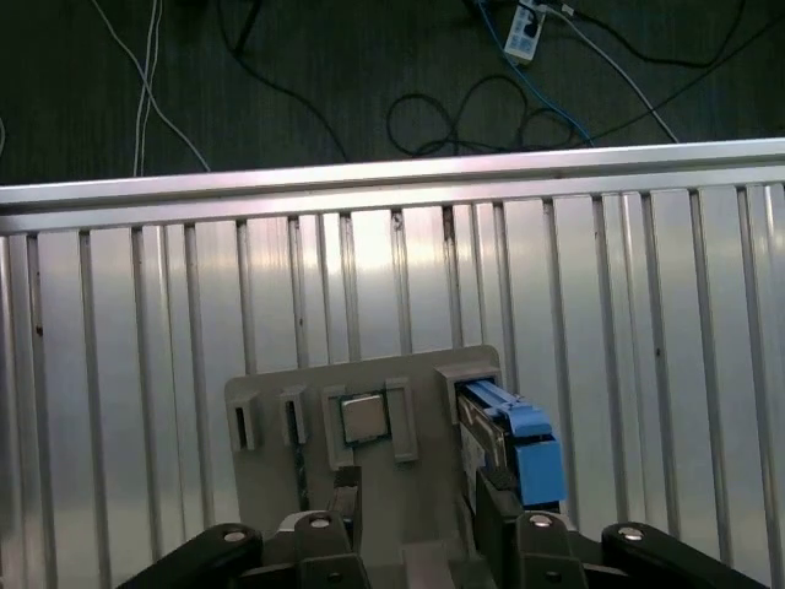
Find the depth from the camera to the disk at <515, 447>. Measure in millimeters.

about 216mm

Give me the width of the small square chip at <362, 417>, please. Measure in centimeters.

about 3.2cm

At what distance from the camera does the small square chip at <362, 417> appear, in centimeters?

about 35.5cm

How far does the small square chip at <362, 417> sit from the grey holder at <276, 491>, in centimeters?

about 8.5cm

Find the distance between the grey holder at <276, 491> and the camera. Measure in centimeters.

about 36.0cm

